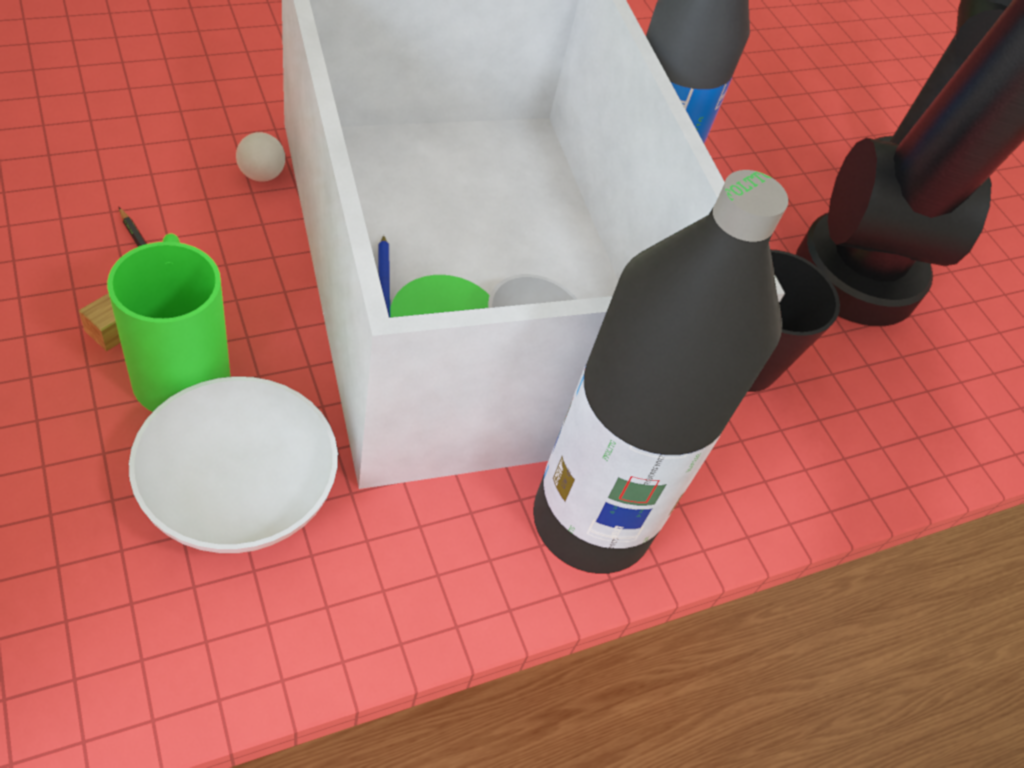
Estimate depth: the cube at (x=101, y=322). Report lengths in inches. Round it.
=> 27 inches
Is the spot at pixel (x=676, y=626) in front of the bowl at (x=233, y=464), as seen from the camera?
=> No
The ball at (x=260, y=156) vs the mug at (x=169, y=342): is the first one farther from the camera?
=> Yes
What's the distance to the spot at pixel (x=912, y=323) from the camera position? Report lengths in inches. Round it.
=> 34 inches
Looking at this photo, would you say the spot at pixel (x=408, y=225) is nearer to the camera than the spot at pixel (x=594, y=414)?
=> No
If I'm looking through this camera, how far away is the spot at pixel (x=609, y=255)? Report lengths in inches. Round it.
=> 33 inches
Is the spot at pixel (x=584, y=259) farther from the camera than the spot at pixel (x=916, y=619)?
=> No
